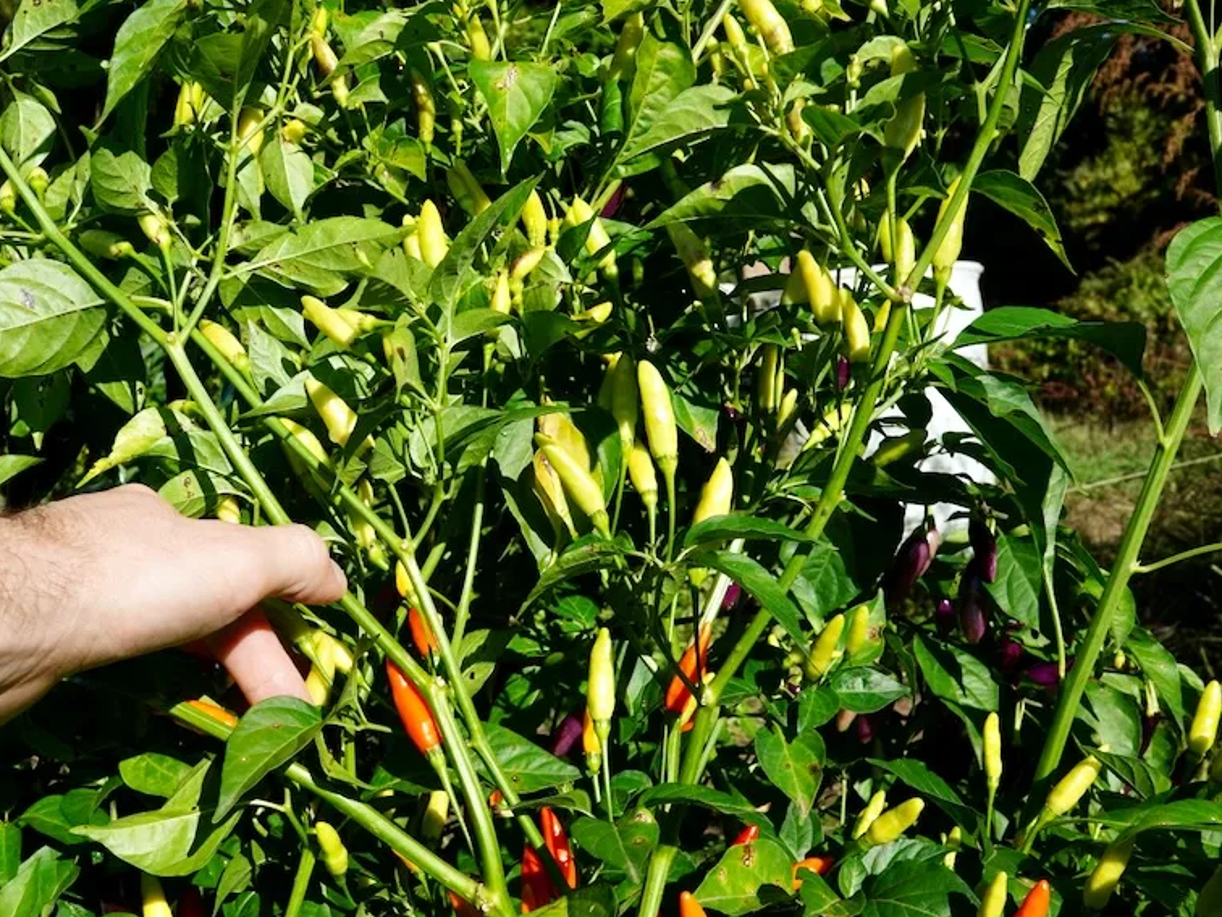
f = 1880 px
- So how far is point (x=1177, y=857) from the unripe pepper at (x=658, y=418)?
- 0.234 m
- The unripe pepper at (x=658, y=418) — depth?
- 0.643 m
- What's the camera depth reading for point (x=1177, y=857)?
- 0.647 m
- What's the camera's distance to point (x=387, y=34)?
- 0.704 m
